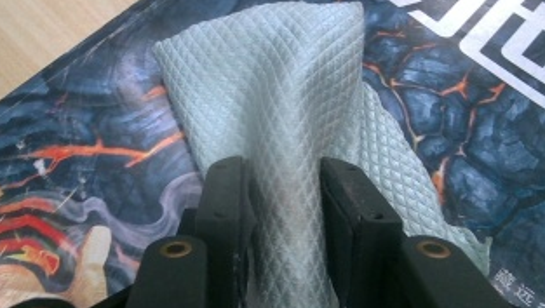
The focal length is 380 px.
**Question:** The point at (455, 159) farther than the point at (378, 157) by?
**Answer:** The point at (455, 159) is 24 mm farther back.

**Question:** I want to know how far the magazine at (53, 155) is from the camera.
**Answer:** Roughly 111 mm.

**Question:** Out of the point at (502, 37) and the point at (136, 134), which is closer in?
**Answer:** Should be the point at (136, 134).

